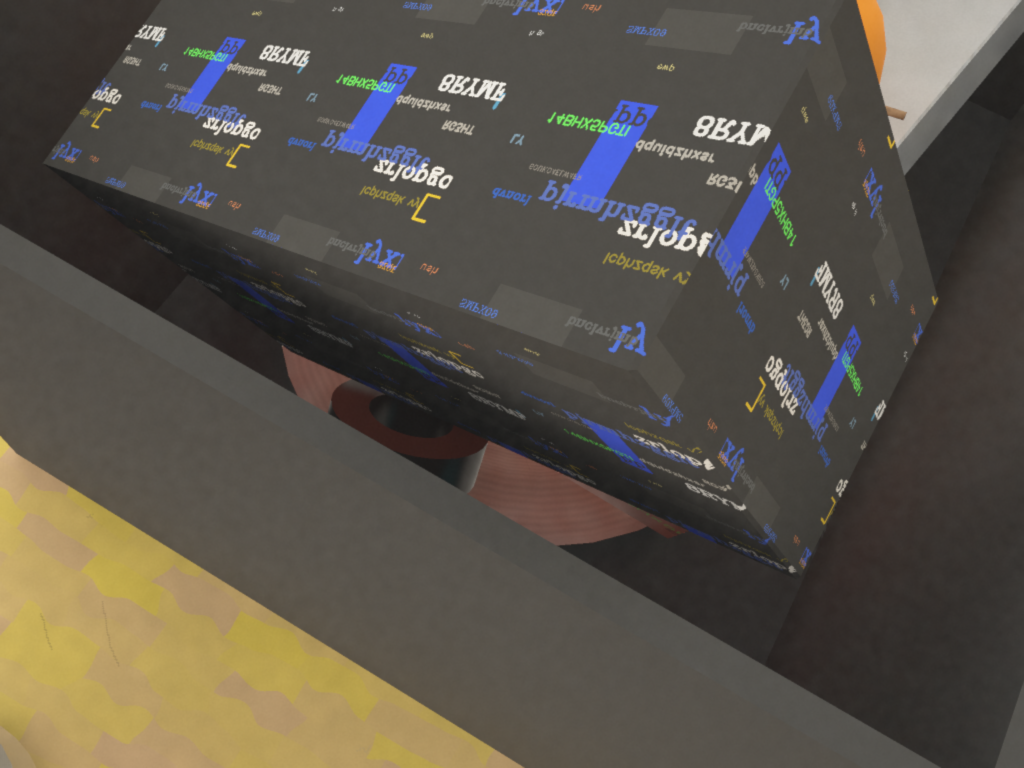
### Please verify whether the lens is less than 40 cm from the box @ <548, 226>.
yes

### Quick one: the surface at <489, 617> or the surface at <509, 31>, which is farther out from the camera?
surface at <489, 617>

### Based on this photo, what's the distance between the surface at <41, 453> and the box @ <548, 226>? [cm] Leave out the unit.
28.1

